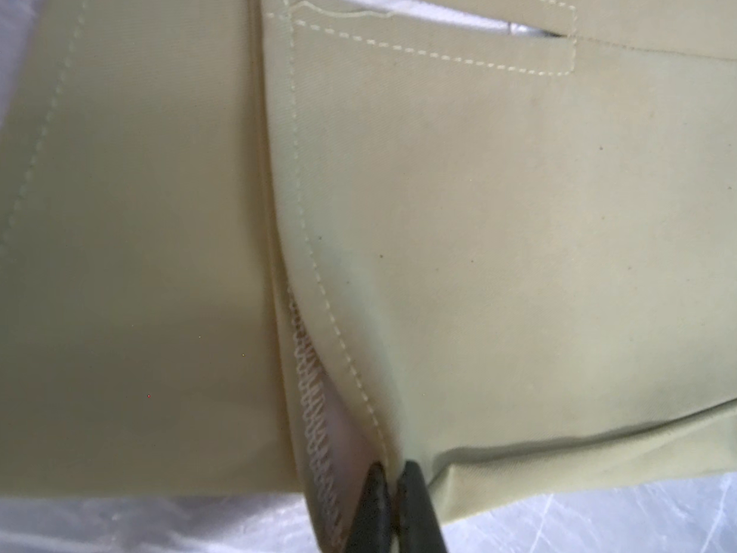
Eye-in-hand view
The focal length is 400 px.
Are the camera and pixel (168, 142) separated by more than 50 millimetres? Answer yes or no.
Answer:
Yes.
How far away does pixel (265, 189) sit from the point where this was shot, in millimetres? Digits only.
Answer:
97
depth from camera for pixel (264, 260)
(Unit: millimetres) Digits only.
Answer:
100
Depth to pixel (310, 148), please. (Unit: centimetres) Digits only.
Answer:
9.8
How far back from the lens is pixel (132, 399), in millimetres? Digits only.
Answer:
97
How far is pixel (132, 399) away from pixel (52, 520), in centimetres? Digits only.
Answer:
2.9
